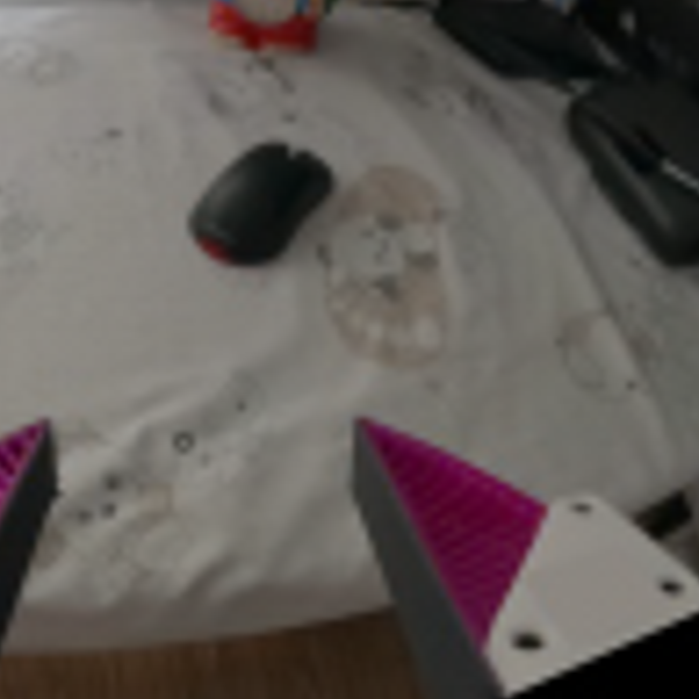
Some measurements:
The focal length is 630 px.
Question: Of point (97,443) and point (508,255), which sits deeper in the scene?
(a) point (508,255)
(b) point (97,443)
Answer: a

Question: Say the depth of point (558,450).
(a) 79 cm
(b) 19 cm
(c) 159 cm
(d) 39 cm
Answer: d

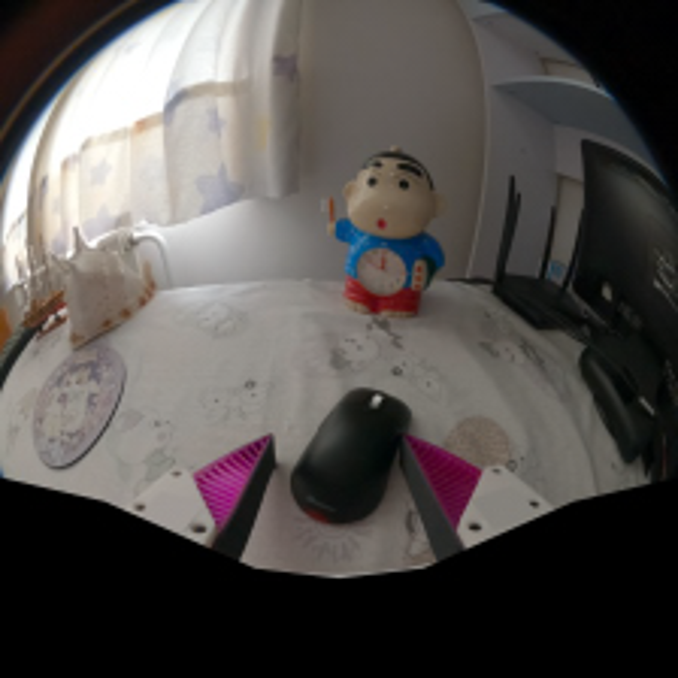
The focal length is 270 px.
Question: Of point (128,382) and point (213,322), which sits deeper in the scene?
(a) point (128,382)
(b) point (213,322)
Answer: b

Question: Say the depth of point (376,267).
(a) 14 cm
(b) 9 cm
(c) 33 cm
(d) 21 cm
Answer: c

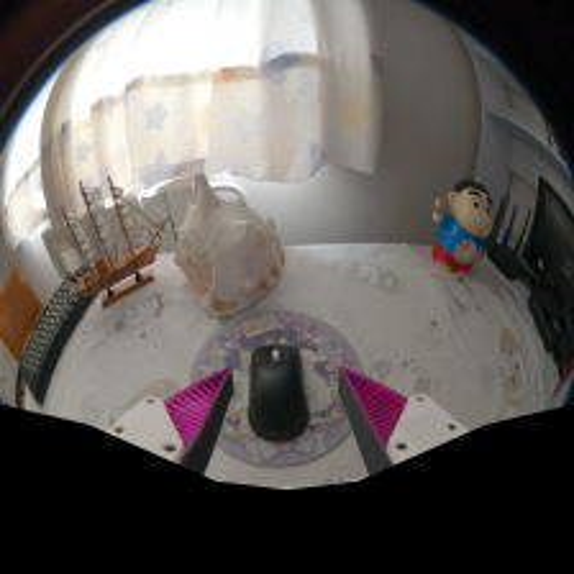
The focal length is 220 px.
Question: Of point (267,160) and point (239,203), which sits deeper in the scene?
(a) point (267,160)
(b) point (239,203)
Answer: a

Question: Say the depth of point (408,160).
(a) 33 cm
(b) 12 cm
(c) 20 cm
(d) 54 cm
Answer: d

